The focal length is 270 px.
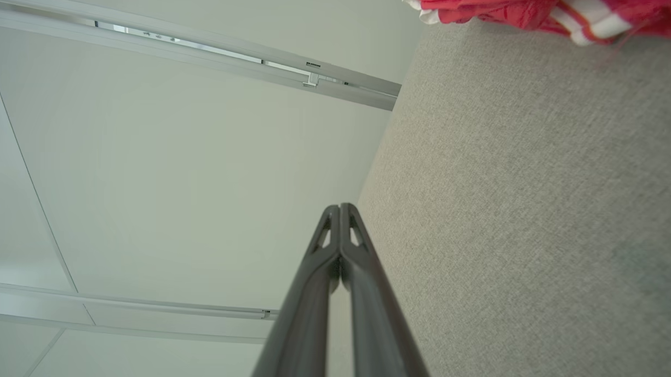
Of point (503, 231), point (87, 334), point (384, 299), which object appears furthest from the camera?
point (87, 334)

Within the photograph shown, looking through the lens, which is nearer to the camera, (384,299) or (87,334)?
(384,299)

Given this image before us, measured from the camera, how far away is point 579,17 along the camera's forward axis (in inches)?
4.95

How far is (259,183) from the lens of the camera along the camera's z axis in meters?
0.77

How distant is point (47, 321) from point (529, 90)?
1.58 m

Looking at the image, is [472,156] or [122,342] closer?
[472,156]

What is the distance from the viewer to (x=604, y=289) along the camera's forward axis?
0.391ft

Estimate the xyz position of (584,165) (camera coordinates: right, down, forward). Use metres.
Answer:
(0.126, -0.012, 0.135)

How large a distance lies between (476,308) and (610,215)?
0.10 m

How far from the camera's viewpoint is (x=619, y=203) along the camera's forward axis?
0.388ft

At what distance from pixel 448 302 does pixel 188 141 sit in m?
0.70

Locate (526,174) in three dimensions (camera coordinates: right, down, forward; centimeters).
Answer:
(11.7, -0.8, 16.5)

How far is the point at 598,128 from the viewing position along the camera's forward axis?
130mm

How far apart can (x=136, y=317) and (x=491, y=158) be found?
4.299 ft

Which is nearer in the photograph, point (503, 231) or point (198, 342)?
point (503, 231)

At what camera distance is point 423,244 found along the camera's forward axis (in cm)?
25.4

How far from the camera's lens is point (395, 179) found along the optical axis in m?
0.34

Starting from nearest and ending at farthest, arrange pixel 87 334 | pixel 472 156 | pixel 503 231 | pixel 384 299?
pixel 384 299 → pixel 503 231 → pixel 472 156 → pixel 87 334

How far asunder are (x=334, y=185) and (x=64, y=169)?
0.74 m

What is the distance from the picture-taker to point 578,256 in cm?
13.2

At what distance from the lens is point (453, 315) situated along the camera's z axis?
205mm

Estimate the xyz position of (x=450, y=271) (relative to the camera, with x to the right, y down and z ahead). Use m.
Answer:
(0.091, 0.066, 0.214)

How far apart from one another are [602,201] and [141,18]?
0.78 meters
